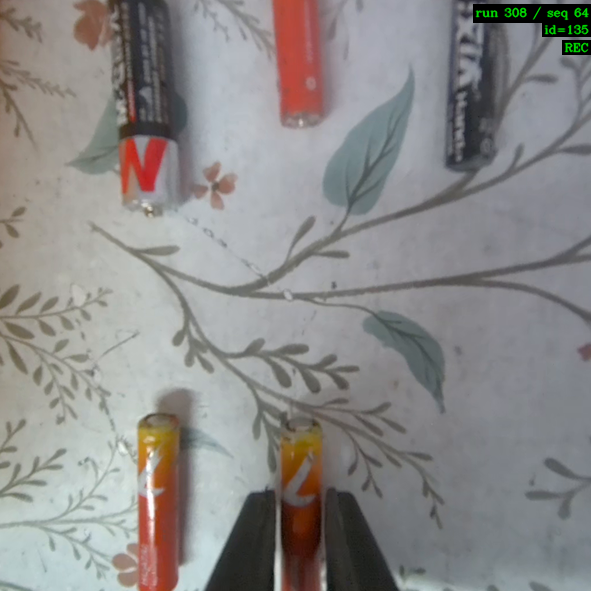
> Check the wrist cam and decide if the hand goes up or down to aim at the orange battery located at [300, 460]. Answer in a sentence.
For the jaws to point directly at the orange battery located at [300, 460], the camera frame direction is up.
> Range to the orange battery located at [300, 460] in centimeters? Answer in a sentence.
The photo places the orange battery located at [300, 460] at a depth of 9.0 cm.
